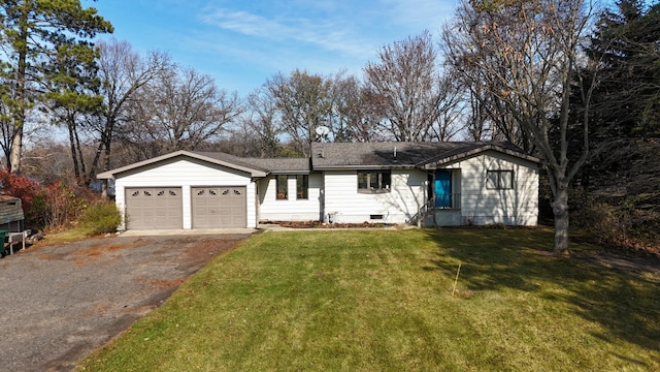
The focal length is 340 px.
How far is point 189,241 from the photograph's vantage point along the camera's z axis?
42.7ft

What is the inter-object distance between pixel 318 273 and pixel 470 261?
4.26 m

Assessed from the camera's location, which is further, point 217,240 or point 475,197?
point 475,197

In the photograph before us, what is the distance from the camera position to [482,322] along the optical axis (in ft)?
19.0

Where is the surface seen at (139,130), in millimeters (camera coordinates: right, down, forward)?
(-15993, -4638, 28797)

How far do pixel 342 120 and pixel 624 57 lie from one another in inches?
958

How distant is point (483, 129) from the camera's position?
2942cm

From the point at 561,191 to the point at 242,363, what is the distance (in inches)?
389

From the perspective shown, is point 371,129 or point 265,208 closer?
point 265,208

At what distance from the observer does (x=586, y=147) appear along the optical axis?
379 inches

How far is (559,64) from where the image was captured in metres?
12.8

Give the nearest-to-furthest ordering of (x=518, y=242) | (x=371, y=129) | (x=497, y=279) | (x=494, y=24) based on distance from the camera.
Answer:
(x=497, y=279)
(x=494, y=24)
(x=518, y=242)
(x=371, y=129)

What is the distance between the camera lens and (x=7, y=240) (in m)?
12.0

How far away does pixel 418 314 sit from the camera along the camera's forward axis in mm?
6137

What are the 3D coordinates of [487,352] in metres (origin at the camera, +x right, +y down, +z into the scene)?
(2.26, 2.39, 4.92)

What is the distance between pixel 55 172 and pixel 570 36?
38.0 m

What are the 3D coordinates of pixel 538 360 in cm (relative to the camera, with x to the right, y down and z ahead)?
(289, 241, 474)

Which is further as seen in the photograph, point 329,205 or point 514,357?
point 329,205

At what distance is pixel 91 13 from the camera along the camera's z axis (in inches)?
687

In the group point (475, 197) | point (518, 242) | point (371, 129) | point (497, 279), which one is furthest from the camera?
point (371, 129)

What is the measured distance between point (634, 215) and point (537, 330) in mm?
7890

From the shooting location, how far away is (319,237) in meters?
13.2

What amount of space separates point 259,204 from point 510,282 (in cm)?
1232
